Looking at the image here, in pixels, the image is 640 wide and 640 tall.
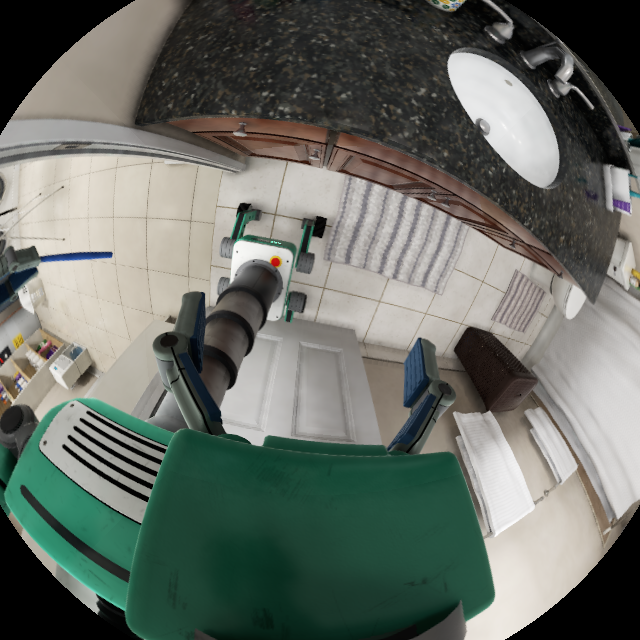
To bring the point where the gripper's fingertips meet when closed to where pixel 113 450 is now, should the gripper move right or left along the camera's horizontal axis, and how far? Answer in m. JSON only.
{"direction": "left", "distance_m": 0.223}

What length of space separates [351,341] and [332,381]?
369 mm

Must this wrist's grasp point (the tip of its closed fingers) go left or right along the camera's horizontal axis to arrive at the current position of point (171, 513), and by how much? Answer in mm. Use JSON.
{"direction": "left", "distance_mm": 21}

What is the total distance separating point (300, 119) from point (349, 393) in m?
0.95

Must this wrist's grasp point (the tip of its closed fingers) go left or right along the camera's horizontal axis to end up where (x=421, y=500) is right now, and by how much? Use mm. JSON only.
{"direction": "right", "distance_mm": 25}

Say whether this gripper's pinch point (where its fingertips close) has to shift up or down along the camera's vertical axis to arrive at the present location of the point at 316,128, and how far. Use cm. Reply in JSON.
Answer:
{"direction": "up", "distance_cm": 37.7}

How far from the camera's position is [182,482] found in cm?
2.7

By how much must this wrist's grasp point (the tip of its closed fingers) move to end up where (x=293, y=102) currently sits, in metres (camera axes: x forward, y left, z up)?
(0.097, 0.037, 0.341)

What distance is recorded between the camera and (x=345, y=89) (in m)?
0.21

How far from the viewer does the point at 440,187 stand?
476mm

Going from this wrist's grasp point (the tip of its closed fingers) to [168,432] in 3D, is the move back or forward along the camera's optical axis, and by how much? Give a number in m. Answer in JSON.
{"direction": "forward", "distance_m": 0.078}

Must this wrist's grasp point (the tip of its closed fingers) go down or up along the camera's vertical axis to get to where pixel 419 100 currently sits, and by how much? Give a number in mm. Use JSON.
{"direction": "up", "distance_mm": 369}

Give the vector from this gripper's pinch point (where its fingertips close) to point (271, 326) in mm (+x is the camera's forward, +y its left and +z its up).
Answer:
(1098, 267, -30)

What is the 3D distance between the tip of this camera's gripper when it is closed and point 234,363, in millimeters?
348

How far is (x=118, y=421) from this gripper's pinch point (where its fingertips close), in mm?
280

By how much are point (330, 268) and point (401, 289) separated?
0.45 meters

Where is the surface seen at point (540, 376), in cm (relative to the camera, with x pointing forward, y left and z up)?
(130.3, -206.5, -52.9)

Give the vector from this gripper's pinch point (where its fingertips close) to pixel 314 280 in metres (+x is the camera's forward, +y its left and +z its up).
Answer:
(1.124, 0.027, 0.231)

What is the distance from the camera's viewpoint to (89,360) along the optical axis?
1570mm

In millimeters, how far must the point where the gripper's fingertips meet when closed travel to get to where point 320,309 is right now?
1223
